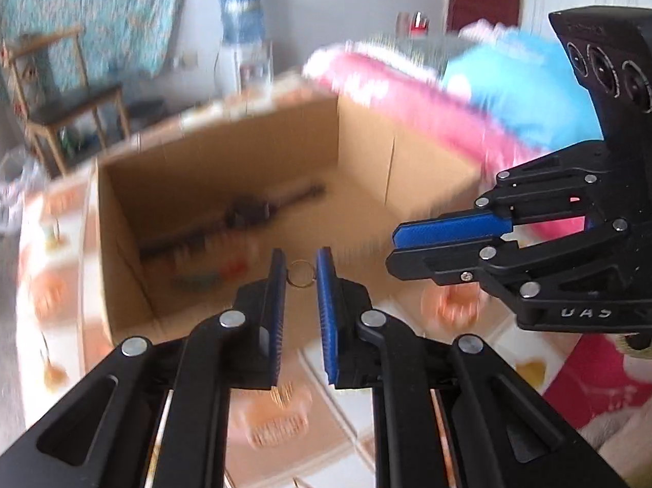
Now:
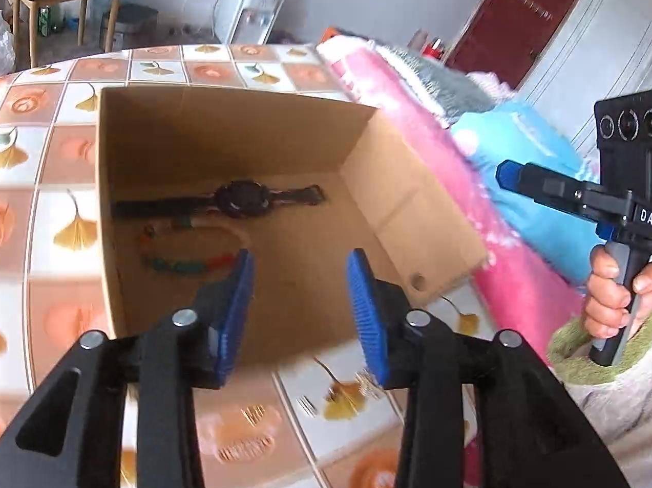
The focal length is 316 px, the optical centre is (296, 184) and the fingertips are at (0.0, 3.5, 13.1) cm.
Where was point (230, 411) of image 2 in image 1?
[259, 395]
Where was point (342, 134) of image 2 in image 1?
[324, 130]
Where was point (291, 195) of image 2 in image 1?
[293, 196]
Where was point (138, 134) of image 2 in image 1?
[143, 191]
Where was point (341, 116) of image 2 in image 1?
[315, 115]
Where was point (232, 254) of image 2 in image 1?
[245, 261]
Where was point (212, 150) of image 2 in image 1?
[213, 183]
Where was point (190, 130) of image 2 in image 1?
[182, 171]
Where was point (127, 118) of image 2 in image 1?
[128, 181]
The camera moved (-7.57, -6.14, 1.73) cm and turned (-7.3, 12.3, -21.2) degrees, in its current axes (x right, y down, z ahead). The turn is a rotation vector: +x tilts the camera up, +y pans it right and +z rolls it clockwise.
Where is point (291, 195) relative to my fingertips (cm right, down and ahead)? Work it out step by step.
Match in image 1: (293, 196)
Lens distortion: small
Without the rotation = (293, 196) rotated by (7.3, -12.3, 21.2) degrees = (229, 142)
Shift in x = 229 - 291 = -62 px
Pixels from centre = 229 - 296 = -67 px
Depth = (focal length * move right - pixels from centre * move ahead) / shift = (316 * (-7.57) - (-67) * 1.73) / (-62) = (-2392.12 - (-115.91)) / (-62) = -2276.21 / (-62) = 36.7 cm
Right of the camera = (x - centre x) * depth / focal length = (291 - 296) * 36.7 / 316 = -0.6 cm
Down from the camera = (y - centre y) * depth / focal length = (195 - 184) * 36.7 / 316 = 1.3 cm
Offset = (right, down, depth) - fingertips = (-0.6, 1.3, 36.7) - (0.0, 3.5, 13.1) = (-0.6, -2.2, 23.6) cm
If I closed now, would that point be between the fingertips? no
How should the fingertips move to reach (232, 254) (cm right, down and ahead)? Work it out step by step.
Match in image 1: (245, 261)
Lens distortion: small
Without the rotation = (245, 261) rotated by (7.3, -12.3, 21.2) degrees = (156, 186)
Shift in x = 156 - 232 = -76 px
Pixels from centre = 156 - 296 = -140 px
Depth = (focal length * move right - pixels from centre * move ahead) / shift = (316 * (-7.57) - (-140) * 1.73) / (-76) = (-2392.12 - (-242.2)) / (-76) = -2149.92 / (-76) = 28.3 cm
Right of the camera: about -5.9 cm
Down from the camera: about 6.5 cm
Offset = (right, down, depth) - fingertips = (-5.9, 6.5, 28.3) - (0.0, 3.5, 13.1) = (-5.9, 3.0, 15.2) cm
If I closed now, would that point be between the fingertips? no
